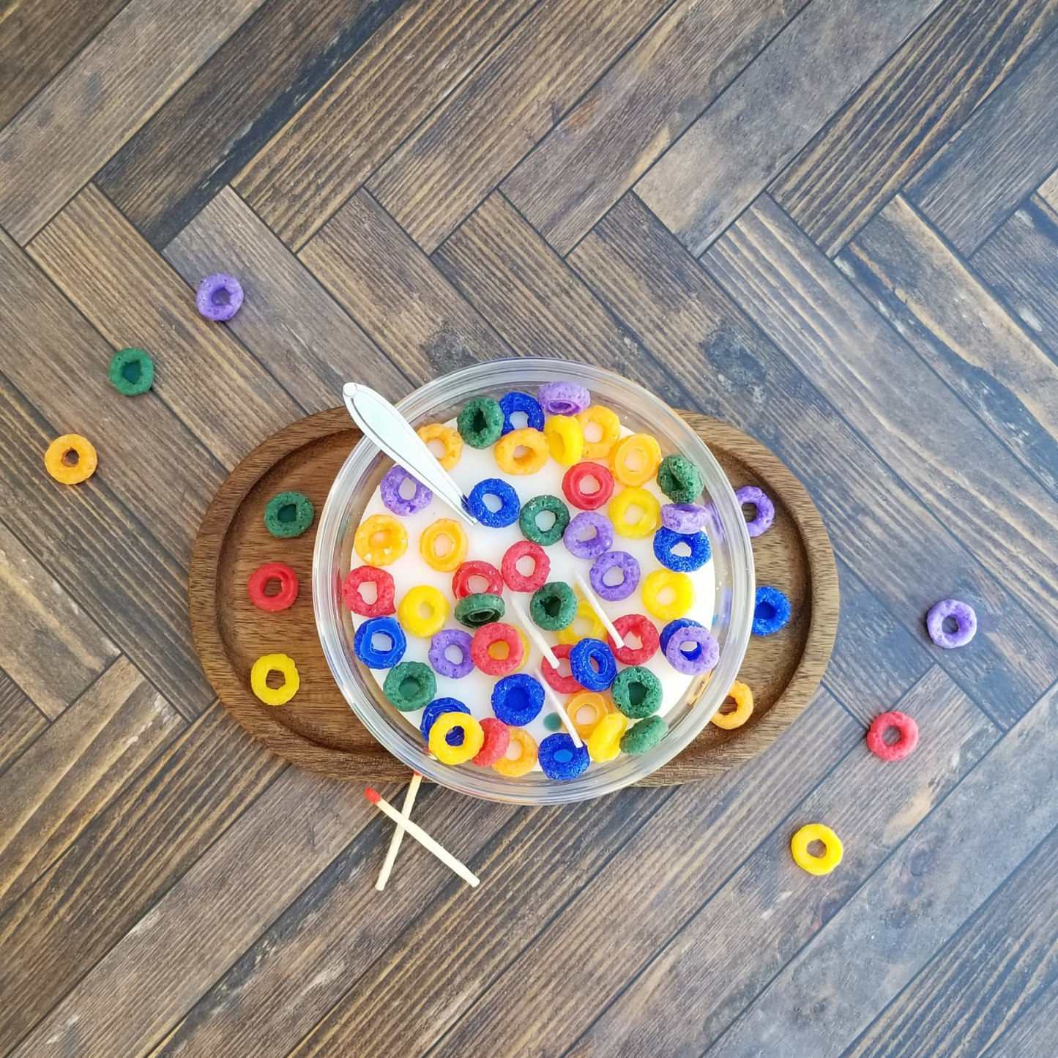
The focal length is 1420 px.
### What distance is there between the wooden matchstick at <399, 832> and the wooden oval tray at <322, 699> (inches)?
~2.2 in.

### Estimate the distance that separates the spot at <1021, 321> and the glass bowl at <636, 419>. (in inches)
~6.1 in.

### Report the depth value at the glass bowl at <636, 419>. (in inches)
~18.7 in.

